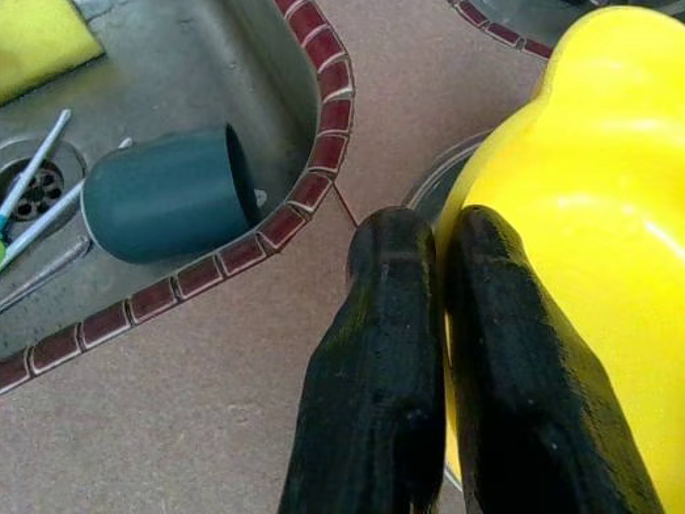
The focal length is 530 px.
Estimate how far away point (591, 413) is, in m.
0.057
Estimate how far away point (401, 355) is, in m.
0.061
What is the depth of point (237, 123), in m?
0.394
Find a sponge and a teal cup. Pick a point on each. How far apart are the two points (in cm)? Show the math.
Sponge: pixel (30, 34), depth ≈ 37.8 cm
Teal cup: pixel (164, 198), depth ≈ 30.2 cm
Offset across the image ≈ 17.7 cm
Depth offset = 37.8 − 30.2 = 7.6 cm
Total distance = √(offset across the image² + depth offset²) = √(17.7² + 7.6²) = 19.3 cm
